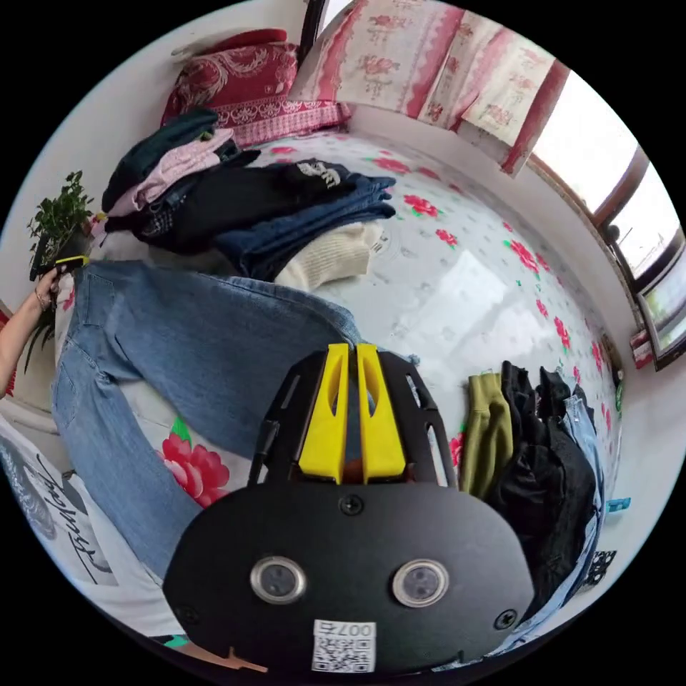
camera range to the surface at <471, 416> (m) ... 0.33
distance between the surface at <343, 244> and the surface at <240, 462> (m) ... 0.40
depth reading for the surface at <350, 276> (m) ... 0.40
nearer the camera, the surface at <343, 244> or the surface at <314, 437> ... surface at <314, 437>
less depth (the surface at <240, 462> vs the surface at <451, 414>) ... surface at <240, 462>
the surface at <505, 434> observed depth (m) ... 0.29
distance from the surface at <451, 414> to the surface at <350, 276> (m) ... 0.34
